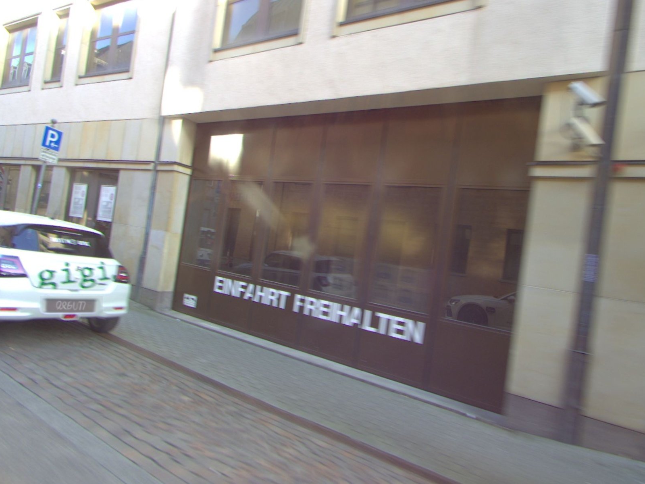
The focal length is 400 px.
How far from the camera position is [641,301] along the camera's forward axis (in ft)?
13.0

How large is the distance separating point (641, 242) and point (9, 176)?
16018 millimetres

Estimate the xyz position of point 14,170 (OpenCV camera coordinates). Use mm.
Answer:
(-9542, -2111, 13169)

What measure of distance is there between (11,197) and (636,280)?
1596 centimetres

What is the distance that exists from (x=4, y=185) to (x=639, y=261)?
18242 millimetres

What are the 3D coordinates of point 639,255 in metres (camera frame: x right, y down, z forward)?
(3.40, 0.14, 4.03)

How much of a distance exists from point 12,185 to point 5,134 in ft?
8.15

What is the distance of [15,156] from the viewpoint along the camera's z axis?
1270 centimetres

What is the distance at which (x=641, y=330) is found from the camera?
12.9 feet

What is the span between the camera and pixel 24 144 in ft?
40.8

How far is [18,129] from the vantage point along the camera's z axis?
12738 mm

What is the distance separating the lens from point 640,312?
396 centimetres

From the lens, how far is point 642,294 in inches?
156

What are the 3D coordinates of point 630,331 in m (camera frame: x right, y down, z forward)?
(3.28, 0.92, 3.99)

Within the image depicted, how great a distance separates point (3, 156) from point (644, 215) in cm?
1624

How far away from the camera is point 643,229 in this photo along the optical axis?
4.03 metres

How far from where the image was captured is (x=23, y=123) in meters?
12.6
